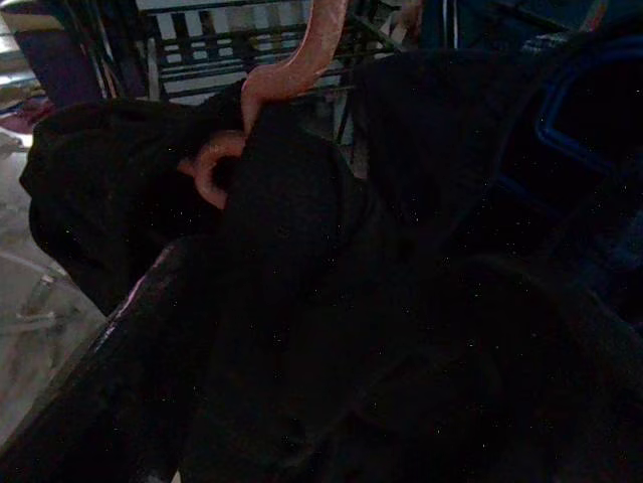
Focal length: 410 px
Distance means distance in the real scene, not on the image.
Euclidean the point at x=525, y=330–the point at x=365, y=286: 3.7 cm
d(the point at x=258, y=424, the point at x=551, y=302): 7.5 cm
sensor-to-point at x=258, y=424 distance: 10.4 cm
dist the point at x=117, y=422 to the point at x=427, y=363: 6.3 cm
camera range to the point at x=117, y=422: 5.5 cm
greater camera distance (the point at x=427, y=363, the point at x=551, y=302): The point at x=427, y=363
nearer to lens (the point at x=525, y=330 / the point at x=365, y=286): The point at x=525, y=330
